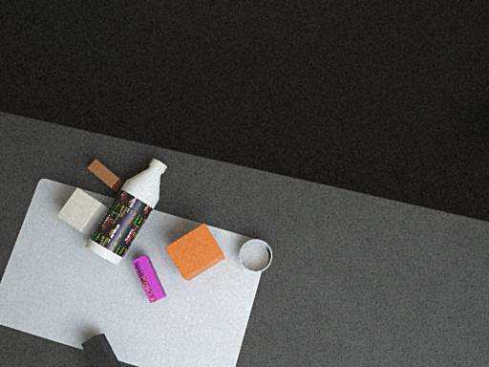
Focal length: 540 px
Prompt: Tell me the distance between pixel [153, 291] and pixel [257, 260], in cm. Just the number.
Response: 19.3

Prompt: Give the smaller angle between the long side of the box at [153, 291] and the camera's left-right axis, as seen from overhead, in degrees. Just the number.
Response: 64

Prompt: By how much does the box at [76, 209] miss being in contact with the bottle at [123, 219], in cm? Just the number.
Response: 0.8

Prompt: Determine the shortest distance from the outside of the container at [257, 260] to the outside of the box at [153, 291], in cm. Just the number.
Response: 14.5

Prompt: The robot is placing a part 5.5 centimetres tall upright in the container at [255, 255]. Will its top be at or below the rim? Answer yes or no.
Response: no

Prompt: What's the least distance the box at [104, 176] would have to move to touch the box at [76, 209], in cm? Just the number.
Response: 3.2

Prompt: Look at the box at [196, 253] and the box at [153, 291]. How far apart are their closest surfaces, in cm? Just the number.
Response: 4.0

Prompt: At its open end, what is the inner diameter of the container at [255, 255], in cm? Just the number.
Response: 5.5

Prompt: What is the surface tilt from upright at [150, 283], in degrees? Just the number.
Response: 90

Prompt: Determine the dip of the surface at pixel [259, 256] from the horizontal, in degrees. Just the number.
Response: 0

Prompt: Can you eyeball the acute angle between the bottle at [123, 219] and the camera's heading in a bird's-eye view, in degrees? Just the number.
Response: 29

